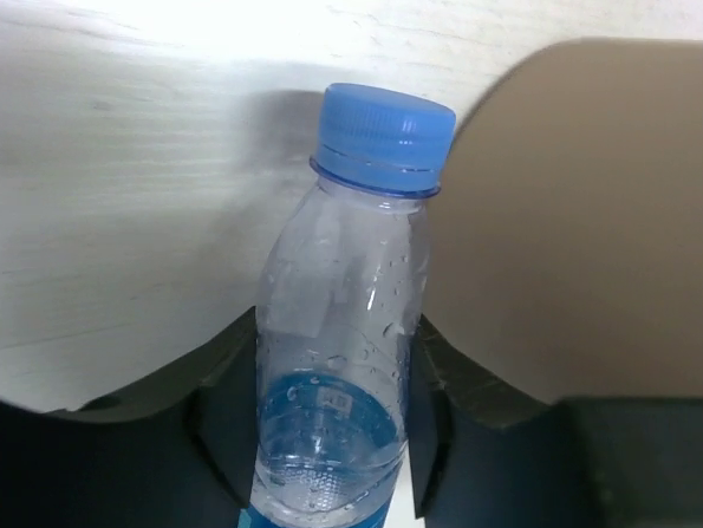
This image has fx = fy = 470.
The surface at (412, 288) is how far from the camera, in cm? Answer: The surface at (412, 288) sits about 11.7 centimeters away.
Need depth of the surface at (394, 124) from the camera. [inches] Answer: Maybe 4.0 inches.
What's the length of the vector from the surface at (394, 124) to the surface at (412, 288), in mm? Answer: About 40 millimeters, straight-line.
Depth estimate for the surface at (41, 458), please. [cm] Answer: About 4.4 centimeters from the camera.
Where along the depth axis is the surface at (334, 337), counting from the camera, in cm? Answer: I'd estimate 11.2 centimeters.
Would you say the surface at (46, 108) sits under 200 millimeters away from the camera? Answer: Yes.
